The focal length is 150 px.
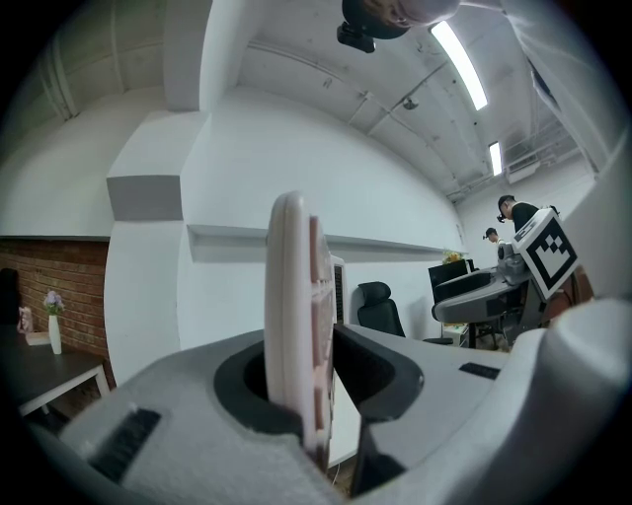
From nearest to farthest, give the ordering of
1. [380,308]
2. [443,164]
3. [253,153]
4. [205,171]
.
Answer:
[205,171], [253,153], [380,308], [443,164]

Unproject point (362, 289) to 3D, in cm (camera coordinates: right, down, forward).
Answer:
(33.3, 27.4, 101.4)

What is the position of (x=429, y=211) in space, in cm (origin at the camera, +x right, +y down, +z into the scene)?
(185.9, -65.2, 206.8)

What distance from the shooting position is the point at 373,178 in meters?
1.452

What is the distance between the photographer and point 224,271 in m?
0.748

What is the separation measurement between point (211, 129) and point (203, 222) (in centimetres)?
71.6

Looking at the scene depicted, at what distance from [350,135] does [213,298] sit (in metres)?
2.136

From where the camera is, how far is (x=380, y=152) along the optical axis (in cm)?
183.5

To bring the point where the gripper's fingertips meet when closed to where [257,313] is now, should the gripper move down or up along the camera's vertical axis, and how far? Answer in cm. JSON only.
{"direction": "down", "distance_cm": 29.4}

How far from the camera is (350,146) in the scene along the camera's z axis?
145.0cm

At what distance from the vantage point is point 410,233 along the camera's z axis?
58.33 inches

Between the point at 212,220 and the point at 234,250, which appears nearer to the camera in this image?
the point at 212,220

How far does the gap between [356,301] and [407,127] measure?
8.731 ft

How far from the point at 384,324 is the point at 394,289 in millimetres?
451

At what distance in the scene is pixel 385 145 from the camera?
207.9 cm

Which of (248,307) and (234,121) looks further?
(234,121)

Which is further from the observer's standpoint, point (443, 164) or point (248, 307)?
point (443, 164)

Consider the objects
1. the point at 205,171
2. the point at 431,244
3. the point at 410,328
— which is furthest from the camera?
the point at 431,244

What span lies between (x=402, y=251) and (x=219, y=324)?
1812mm

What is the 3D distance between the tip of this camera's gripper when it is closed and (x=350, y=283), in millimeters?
1053

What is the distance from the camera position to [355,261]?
1195 mm

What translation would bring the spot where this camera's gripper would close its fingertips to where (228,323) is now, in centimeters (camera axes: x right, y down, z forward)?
(-47.1, 33.0, 57.1)

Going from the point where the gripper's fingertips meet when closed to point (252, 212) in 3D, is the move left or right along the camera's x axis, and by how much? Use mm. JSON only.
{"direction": "left", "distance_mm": 345}

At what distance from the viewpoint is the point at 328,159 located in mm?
1184

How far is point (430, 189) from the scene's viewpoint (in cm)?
256.9

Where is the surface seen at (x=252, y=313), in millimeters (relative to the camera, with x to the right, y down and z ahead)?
(-352, 345, 754)

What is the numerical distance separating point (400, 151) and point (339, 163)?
6.237 ft
